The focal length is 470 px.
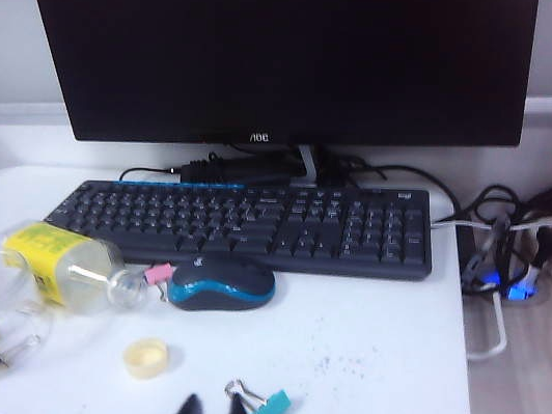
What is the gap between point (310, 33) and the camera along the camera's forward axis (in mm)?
484

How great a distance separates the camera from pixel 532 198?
58.5 cm

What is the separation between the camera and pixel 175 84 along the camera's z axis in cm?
55.6

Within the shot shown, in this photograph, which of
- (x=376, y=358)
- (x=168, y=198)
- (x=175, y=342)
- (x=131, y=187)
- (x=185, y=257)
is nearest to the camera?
(x=376, y=358)

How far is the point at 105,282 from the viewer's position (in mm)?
402

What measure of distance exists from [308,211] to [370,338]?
0.178m

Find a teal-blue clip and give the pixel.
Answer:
[261,404]

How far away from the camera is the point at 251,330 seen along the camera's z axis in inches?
15.22

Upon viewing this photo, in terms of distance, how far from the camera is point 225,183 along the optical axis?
1.958 feet

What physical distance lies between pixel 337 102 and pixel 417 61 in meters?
0.088

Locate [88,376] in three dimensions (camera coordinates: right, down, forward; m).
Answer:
(-0.143, 0.129, 0.355)

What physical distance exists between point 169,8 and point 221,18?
0.201 feet

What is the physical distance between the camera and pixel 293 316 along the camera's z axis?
0.399 m

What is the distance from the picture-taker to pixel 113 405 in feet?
1.077

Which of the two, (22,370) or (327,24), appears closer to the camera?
(22,370)

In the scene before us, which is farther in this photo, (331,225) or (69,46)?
(69,46)

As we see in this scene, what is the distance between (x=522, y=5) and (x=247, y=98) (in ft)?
0.910

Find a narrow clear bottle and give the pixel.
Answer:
(65, 266)

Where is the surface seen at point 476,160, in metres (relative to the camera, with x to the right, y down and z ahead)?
(0.252, -0.058, 0.604)
